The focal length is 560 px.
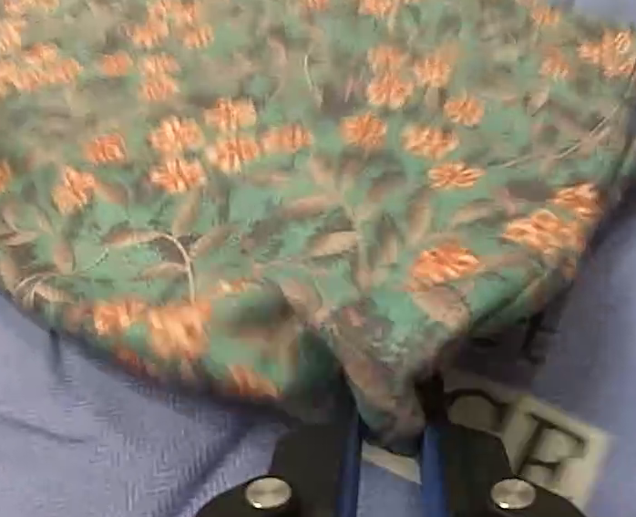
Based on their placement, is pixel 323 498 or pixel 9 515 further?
pixel 9 515

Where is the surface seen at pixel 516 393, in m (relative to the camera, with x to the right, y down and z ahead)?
(0.055, 0.038, 0.148)

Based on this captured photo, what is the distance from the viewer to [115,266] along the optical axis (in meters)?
0.176

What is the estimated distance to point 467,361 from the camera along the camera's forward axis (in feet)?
0.508

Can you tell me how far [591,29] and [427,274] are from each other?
0.206 m

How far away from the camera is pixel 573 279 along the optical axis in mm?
170

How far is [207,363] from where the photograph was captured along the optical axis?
0.148 meters

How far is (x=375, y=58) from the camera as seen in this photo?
0.245 meters

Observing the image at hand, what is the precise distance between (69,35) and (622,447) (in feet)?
1.085

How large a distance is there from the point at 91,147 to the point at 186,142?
4.2 centimetres

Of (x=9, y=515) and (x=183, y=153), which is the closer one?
(x=9, y=515)

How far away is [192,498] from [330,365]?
5.1 centimetres

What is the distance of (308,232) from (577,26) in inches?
8.07

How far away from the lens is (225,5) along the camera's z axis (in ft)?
0.957

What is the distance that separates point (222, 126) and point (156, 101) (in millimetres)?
40

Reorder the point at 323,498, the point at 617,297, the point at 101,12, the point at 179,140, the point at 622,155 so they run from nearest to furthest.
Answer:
the point at 323,498 → the point at 617,297 → the point at 622,155 → the point at 179,140 → the point at 101,12

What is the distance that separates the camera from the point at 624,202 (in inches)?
7.48

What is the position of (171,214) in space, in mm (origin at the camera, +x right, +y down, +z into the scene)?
(-50, -15, 189)

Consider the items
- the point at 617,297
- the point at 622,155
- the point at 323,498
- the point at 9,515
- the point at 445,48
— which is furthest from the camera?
the point at 445,48

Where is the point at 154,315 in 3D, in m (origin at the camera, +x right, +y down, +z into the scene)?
(-0.048, 0.017, 0.159)

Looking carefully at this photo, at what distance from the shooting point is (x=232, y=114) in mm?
223

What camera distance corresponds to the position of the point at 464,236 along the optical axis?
0.169 metres

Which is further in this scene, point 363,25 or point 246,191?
point 363,25
